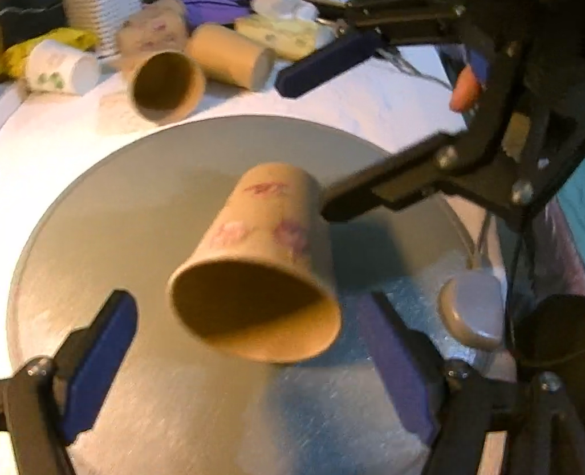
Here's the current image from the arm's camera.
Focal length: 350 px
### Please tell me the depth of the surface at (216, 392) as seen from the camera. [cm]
around 15.5 centimeters

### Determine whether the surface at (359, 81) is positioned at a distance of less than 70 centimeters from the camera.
yes

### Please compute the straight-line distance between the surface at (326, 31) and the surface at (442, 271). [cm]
around 34.8 centimeters

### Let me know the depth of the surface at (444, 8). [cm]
around 12.7 centimeters

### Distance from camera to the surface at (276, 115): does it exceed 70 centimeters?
no

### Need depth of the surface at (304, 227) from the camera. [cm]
around 14.0 centimeters

